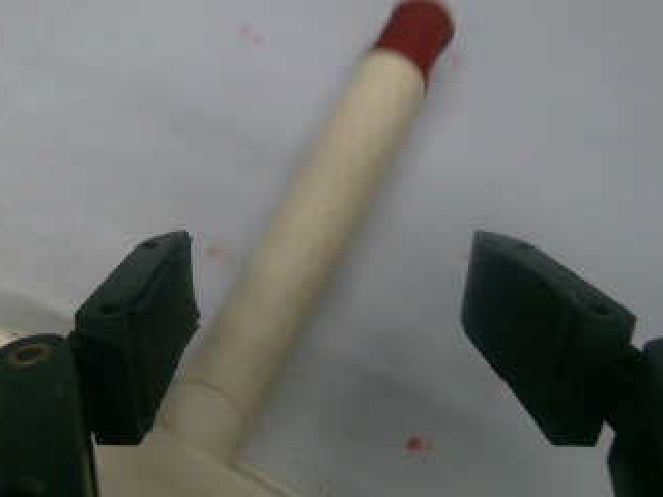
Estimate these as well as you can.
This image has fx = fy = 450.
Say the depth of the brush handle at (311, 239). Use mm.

Around 126 mm.

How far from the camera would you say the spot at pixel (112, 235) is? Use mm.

Around 129 mm.

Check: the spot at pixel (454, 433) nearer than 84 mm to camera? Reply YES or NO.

NO.

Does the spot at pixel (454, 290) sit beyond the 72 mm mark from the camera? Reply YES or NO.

YES.

